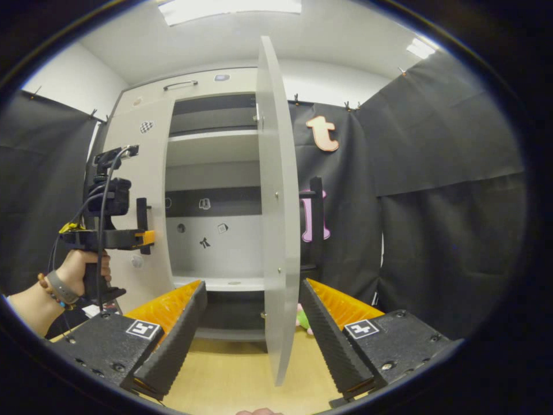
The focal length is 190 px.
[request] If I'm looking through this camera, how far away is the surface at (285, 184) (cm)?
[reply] Relative to the camera, the surface at (285, 184) sits at a depth of 17.7 centimetres.
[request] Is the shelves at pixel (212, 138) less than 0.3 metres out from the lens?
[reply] No.
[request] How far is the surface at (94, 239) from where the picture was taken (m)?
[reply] The camera is separated from the surface at (94, 239) by 0.169 metres.
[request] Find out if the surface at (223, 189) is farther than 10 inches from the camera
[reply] Yes.
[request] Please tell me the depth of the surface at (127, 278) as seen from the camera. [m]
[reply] From the lens, the surface at (127, 278) is about 0.348 metres away.
